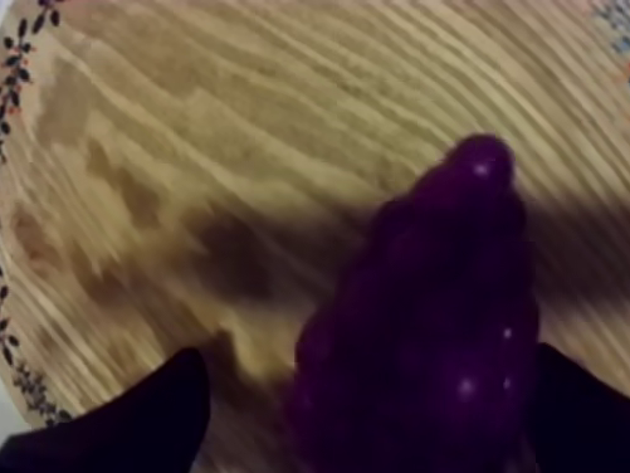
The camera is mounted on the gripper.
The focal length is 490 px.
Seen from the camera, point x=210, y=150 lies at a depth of 0.174 meters.
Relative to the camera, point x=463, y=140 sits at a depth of 0.152 meters.
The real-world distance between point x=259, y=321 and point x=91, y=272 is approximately 0.078 meters.
